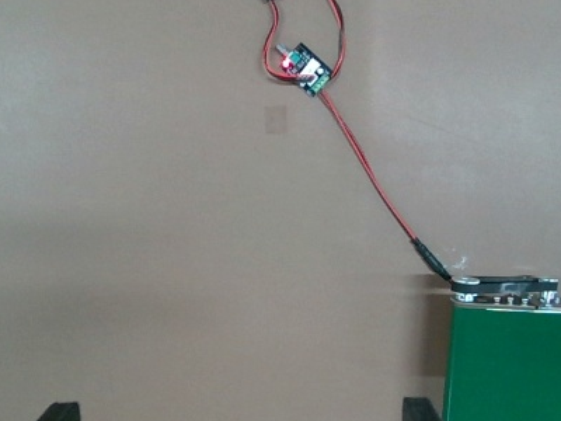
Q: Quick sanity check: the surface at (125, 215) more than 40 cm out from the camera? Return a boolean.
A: True
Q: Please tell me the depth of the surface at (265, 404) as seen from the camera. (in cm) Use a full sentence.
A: From the look of it, the surface at (265, 404) is 62.1 cm from the camera.
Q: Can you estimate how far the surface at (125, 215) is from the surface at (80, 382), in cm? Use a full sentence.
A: Measured in 3D, the distance from the surface at (80, 382) to the surface at (125, 215) is 19.8 cm.
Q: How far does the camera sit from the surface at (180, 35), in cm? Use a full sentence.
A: Along the camera's viewing axis, the surface at (180, 35) is 57.6 cm out.
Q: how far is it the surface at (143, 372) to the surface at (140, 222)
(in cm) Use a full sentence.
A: The distance of the surface at (143, 372) from the surface at (140, 222) is about 17.1 cm.
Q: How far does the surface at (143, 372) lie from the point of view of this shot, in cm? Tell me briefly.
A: The depth of the surface at (143, 372) is 61.3 cm.
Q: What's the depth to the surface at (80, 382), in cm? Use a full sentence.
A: From the lens, the surface at (80, 382) is about 61.2 cm away.
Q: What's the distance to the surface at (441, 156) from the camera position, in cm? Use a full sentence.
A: From the look of it, the surface at (441, 156) is 59.6 cm from the camera.
